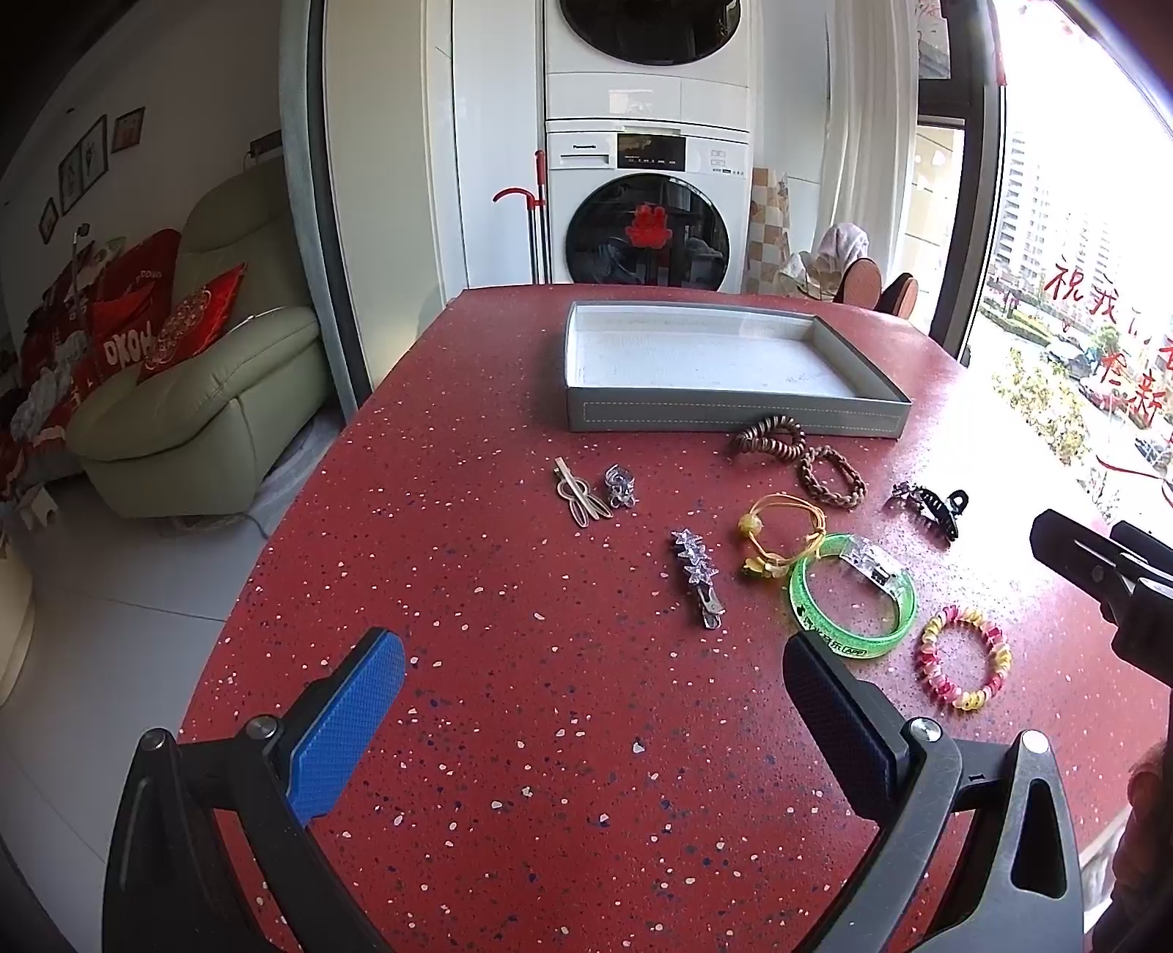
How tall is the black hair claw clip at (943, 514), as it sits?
0.8 inches
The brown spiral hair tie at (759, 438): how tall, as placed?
0.7 inches
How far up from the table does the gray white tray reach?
1.5 inches
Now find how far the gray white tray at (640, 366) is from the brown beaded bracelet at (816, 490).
8.1 inches
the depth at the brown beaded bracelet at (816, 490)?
10.7 inches
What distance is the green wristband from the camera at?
8.0 inches
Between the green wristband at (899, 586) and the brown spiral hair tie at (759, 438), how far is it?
6.0 inches
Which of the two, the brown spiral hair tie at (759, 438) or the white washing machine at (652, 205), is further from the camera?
the white washing machine
